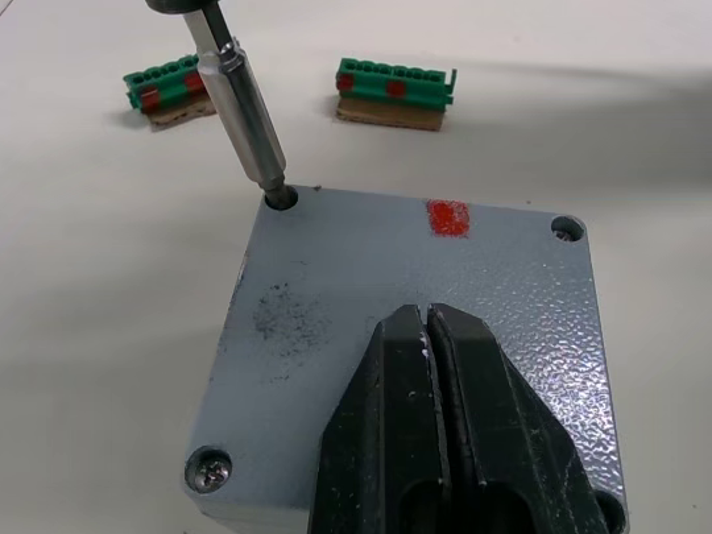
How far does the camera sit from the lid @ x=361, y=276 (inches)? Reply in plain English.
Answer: The camera is 4.0 in from the lid @ x=361, y=276.
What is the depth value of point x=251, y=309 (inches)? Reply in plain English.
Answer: 3.9 in from the camera.
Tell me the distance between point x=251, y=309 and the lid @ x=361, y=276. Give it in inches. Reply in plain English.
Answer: approx 0.9 in
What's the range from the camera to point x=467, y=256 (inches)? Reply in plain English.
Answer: Maybe 4.2 in.
